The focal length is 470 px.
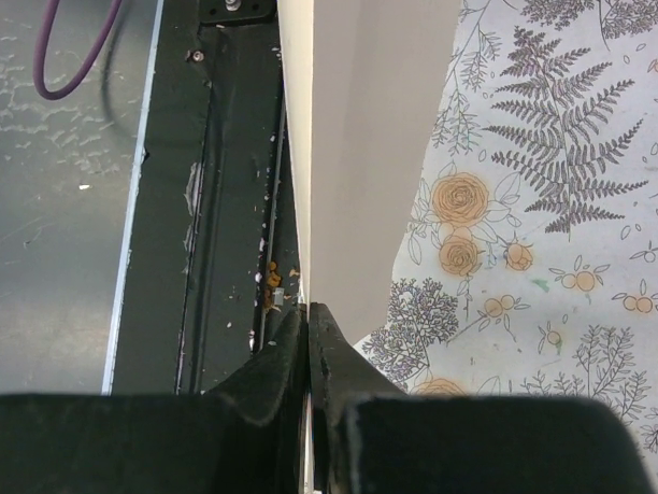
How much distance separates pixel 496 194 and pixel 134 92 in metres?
0.322

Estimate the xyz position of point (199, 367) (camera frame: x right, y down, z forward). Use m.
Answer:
(-0.101, 0.094, 0.358)

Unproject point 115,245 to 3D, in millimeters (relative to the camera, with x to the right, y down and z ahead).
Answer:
(-184, -1, 392)

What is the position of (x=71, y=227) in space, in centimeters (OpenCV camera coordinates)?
(-23.0, -1.7, 40.6)

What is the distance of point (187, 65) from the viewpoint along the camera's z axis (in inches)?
16.05

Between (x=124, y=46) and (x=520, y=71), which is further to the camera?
(x=124, y=46)

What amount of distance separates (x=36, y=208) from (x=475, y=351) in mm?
399

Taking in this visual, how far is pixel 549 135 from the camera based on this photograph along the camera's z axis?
0.333m

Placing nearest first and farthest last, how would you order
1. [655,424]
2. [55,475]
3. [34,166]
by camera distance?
[55,475]
[655,424]
[34,166]

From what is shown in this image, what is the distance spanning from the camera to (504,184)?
0.334 metres

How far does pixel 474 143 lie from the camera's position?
34.4 centimetres

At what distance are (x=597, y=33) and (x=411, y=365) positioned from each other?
0.270m

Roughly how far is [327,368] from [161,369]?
12.28 inches

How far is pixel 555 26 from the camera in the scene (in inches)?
13.61

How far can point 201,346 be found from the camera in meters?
0.361

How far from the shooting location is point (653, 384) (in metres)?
0.292

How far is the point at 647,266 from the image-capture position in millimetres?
305

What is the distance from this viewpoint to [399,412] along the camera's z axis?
3.3 centimetres

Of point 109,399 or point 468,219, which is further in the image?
point 468,219

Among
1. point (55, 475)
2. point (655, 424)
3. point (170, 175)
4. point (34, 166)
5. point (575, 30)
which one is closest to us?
point (55, 475)

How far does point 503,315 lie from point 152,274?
273 millimetres

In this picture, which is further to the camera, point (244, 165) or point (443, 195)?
point (244, 165)

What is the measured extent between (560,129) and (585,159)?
2.7cm
